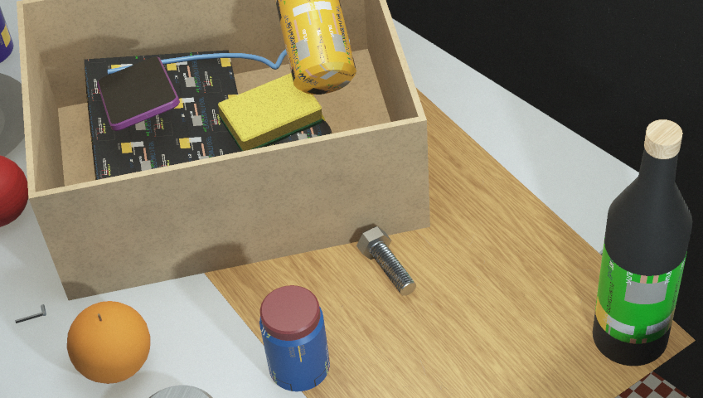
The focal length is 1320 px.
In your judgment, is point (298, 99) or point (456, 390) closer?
point (456, 390)

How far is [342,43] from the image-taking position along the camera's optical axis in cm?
139.2

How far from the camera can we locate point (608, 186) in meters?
1.470

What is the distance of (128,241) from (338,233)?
0.226 metres

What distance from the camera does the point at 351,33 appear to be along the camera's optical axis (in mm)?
1610

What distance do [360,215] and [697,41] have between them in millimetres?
581

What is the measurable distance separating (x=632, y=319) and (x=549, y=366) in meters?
0.109

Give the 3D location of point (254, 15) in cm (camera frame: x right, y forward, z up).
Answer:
(-11.4, 155.7, 21.7)

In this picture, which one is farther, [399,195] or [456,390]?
[399,195]

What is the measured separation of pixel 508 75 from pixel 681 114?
1.108 feet

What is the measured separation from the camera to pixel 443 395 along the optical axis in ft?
4.292

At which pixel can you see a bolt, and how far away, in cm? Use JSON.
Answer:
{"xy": [385, 259], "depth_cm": 139.3}

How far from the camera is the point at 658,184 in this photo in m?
1.139

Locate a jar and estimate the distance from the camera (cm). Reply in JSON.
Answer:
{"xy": [294, 338], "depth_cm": 124.9}

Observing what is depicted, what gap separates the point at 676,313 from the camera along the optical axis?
2118mm

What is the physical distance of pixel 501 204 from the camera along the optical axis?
1.463 m

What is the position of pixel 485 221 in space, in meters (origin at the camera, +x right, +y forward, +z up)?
(0.147, 1.448, -0.025)

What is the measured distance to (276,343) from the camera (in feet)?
4.126

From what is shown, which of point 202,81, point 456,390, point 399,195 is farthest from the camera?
point 202,81
